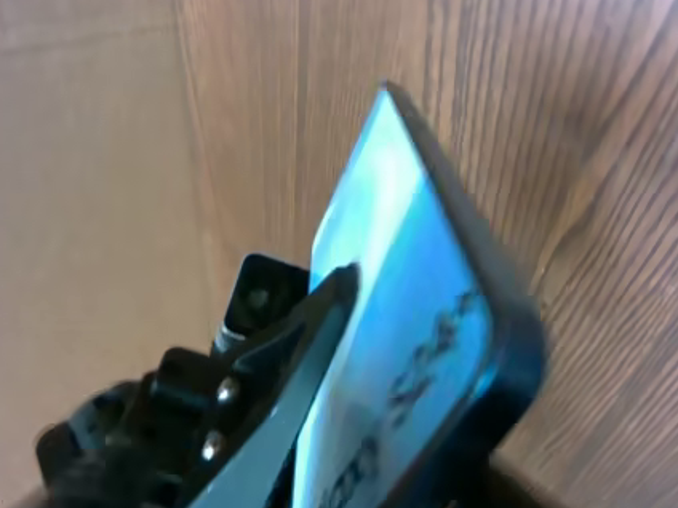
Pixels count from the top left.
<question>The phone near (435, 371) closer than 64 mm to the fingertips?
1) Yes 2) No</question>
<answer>1) Yes</answer>
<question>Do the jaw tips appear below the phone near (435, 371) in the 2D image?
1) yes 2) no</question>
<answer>1) yes</answer>
